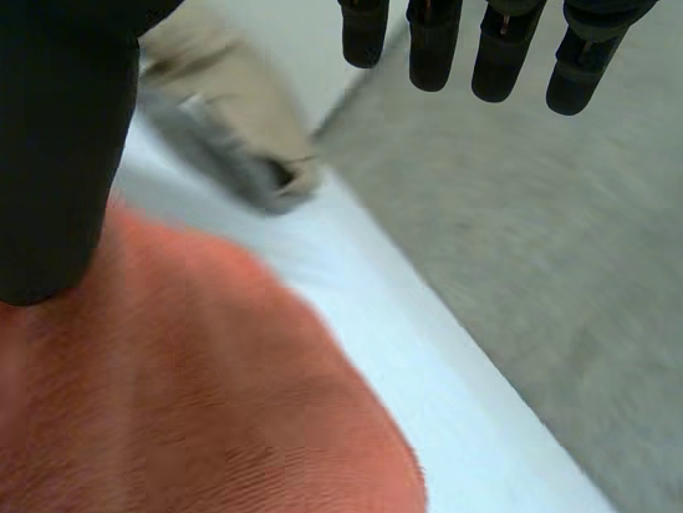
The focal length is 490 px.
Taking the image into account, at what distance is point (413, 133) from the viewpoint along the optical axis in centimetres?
83.1

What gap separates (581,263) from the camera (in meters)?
0.636

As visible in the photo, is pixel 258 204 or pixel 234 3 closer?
pixel 258 204

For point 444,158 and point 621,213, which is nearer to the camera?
point 621,213

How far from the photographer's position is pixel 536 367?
643mm

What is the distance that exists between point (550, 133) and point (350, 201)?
321 mm

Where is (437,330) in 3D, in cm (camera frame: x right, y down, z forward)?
(11.8, 9.1, 60.2)

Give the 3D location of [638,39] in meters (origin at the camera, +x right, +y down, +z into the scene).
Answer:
(0.394, -0.287, 0.647)

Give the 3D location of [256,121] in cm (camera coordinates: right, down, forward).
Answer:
(-9.8, -15.7, 57.3)

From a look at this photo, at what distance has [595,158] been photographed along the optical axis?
25.62 inches

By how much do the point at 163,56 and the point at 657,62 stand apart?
60.7cm

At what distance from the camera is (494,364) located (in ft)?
2.217

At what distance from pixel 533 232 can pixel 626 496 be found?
0.340 m

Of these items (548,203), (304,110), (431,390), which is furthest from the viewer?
(304,110)

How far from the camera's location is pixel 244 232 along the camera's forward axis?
44.0 cm

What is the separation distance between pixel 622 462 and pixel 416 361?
0.307 metres

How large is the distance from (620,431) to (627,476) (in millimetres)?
50

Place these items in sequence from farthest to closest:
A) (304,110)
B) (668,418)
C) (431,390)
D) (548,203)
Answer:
(304,110), (548,203), (668,418), (431,390)

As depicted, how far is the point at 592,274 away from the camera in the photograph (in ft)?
2.053

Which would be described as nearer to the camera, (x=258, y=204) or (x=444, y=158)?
(x=258, y=204)

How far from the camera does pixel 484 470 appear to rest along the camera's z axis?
1.296 ft

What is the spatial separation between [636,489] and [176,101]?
657 millimetres

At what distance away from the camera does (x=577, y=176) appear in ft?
2.167
